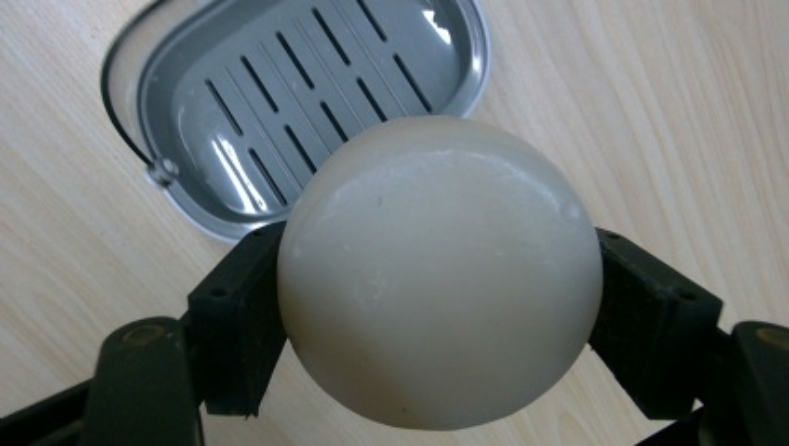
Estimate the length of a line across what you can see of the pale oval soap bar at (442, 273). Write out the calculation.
Physical size ≈ 6.3 cm
Endpoints: (280, 273), (600, 273)
Size in pixels = 600 - 280 = 320 px
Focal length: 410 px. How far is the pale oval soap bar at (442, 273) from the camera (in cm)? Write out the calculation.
Distance = focal length * physical size / size in pixels = 410 * 6.3 / 320 = 8.1 cm
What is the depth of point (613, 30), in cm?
19.4
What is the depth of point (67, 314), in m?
0.200
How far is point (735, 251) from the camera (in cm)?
24.0
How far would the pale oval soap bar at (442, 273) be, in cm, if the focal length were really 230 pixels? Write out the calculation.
Distance = focal length * physical size / size in pixels = 230 * 6.3 / 320 = 4.5 cm
